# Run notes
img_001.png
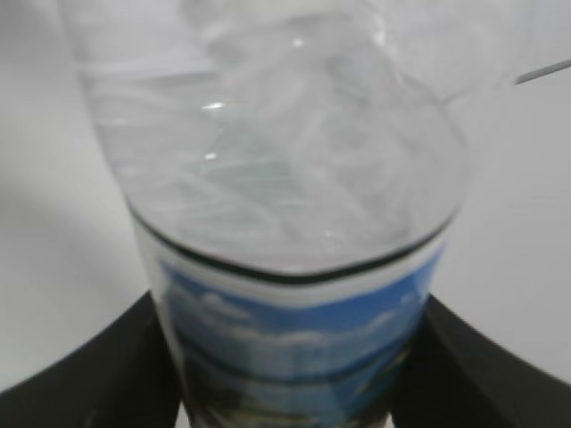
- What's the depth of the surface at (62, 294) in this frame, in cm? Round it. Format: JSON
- {"estimate_cm": 22}
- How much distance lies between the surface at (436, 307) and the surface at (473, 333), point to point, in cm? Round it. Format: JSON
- {"estimate_cm": 1}
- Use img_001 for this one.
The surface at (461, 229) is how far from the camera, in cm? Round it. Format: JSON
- {"estimate_cm": 32}
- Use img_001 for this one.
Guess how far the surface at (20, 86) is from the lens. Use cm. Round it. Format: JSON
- {"estimate_cm": 23}
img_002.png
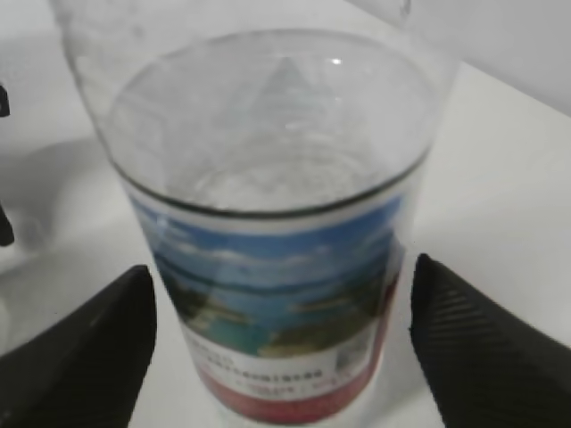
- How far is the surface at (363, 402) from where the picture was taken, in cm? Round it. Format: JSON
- {"estimate_cm": 16}
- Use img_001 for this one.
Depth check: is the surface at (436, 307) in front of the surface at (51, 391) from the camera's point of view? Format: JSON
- {"estimate": false}
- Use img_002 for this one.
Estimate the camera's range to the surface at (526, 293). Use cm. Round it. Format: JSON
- {"estimate_cm": 19}
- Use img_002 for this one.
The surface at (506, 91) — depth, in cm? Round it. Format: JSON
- {"estimate_cm": 32}
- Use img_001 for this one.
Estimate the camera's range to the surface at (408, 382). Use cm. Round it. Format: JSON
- {"estimate_cm": 9}
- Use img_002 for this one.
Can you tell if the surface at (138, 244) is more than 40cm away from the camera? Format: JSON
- {"estimate": false}
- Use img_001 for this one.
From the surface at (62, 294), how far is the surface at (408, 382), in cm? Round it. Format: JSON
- {"estimate_cm": 19}
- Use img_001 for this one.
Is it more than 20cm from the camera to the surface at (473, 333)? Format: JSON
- {"estimate": false}
